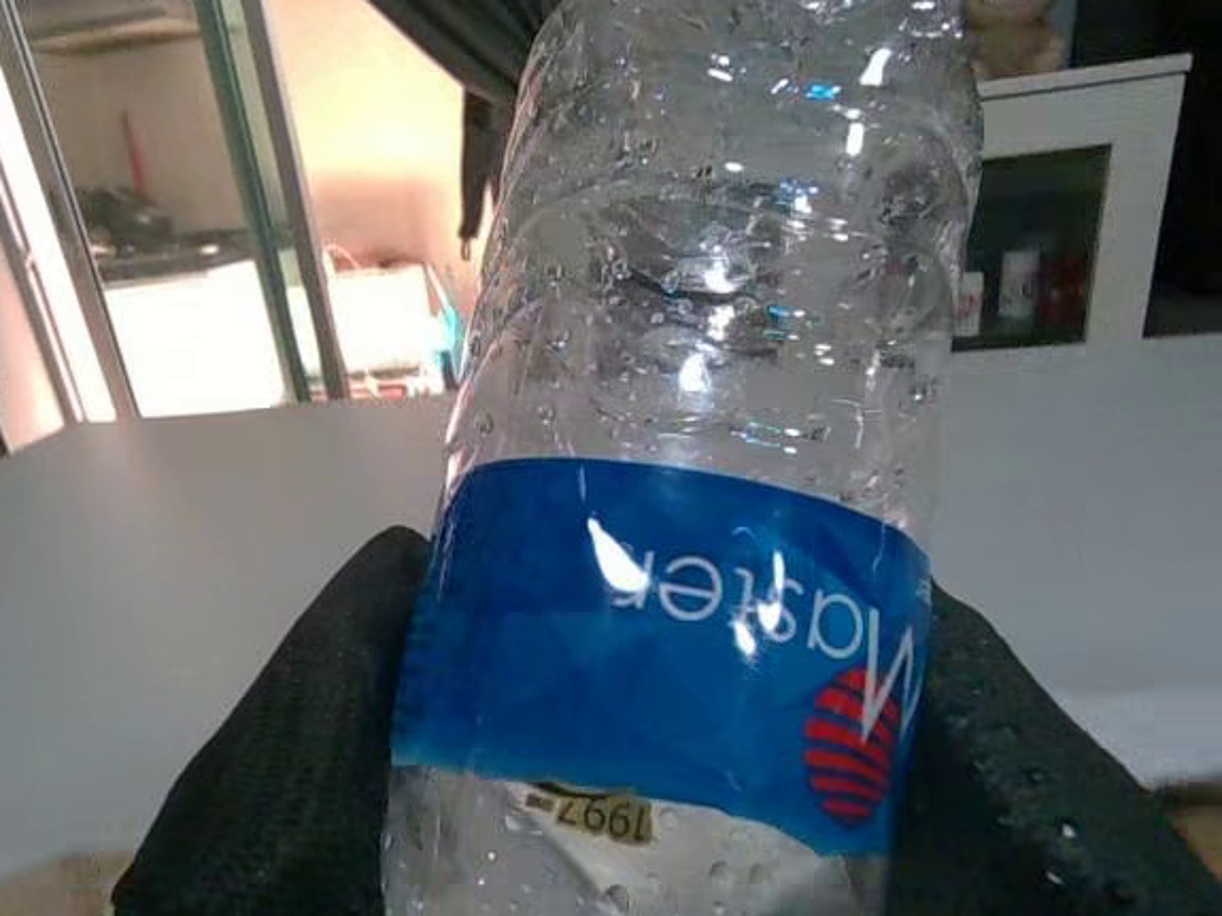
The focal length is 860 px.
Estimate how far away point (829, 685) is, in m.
0.067
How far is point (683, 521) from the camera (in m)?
0.067
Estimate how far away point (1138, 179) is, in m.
0.909
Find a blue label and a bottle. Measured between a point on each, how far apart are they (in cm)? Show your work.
Blue label: pixel (642, 628), depth ≈ 6.5 cm
Bottle: pixel (662, 674), depth ≈ 6.5 cm
Offset across the image ≈ 0.4 cm
Depth offset = 6.5 - 6.5 = 0.0 cm
Total distance = sqrt(offset across the image^2 + depth offset^2) = sqrt(0.4^2 + 0.0^2) = 0.4 cm
